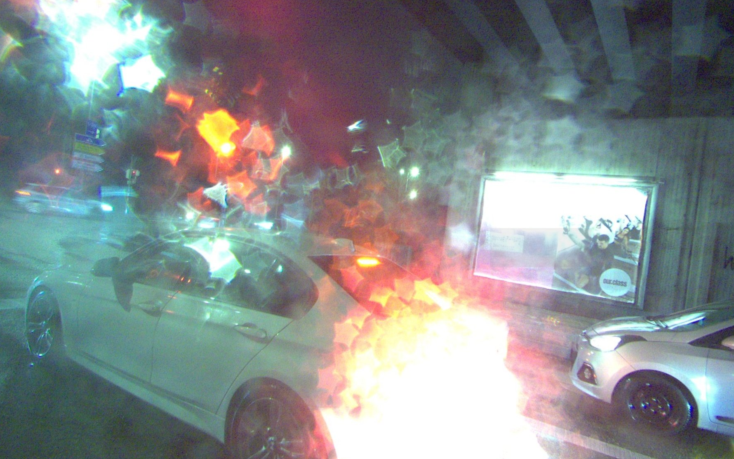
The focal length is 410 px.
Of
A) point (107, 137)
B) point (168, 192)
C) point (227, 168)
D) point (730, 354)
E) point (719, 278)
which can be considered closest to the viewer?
point (730, 354)

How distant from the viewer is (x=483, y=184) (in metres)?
10.9

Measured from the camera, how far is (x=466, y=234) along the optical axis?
36.6 ft

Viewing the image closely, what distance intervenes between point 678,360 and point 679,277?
20.8ft

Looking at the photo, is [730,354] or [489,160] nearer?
[730,354]

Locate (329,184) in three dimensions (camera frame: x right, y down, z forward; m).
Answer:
(-2.77, -3.16, 29.76)

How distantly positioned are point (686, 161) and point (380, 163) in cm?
2864

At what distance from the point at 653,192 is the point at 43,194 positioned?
25.5m

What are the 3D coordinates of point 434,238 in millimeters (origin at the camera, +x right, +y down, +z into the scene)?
(2397, 298, 14590)

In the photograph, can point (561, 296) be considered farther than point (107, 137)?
No

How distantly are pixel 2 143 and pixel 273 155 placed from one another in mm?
37273

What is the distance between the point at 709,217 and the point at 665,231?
0.81m

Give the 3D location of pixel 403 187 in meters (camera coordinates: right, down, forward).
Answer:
(3.34, -3.80, 38.13)

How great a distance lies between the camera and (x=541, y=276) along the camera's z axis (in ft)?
33.1

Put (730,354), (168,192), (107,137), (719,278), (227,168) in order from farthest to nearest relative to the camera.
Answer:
(168,192)
(107,137)
(227,168)
(719,278)
(730,354)

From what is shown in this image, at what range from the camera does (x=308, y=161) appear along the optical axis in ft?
95.4

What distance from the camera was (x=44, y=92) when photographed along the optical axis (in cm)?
2249

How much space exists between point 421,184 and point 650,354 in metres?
33.2

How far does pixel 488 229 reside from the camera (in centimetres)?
1075

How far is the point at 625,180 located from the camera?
9162 millimetres

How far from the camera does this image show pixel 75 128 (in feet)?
77.4

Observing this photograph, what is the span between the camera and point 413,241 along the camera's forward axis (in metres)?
14.8

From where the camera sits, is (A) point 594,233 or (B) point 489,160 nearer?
(A) point 594,233
